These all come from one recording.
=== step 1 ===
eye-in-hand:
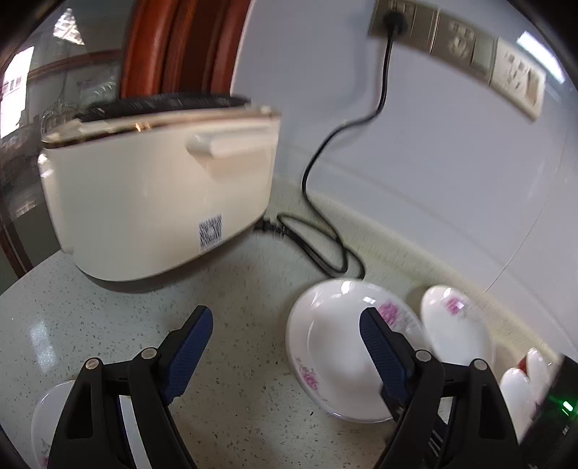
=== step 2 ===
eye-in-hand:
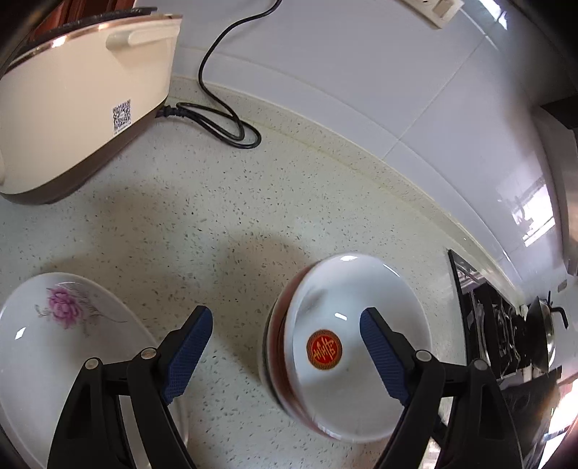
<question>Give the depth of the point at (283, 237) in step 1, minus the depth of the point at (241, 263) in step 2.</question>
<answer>11.6 cm</answer>
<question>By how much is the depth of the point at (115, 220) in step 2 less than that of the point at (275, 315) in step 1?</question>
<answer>5.4 cm</answer>
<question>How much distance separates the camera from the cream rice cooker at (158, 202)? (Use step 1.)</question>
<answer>12.8 cm</answer>
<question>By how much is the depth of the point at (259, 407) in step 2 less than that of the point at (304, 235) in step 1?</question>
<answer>18.4 cm</answer>
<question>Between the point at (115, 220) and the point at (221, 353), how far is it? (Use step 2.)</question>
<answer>14.4 cm</answer>
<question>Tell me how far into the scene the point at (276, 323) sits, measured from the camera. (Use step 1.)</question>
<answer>19.9 cm</answer>
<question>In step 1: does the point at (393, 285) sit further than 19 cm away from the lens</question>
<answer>yes</answer>
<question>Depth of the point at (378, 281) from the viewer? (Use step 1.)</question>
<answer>27.4 cm</answer>
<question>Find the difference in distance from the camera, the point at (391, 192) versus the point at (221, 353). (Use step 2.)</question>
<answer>24.2 cm</answer>
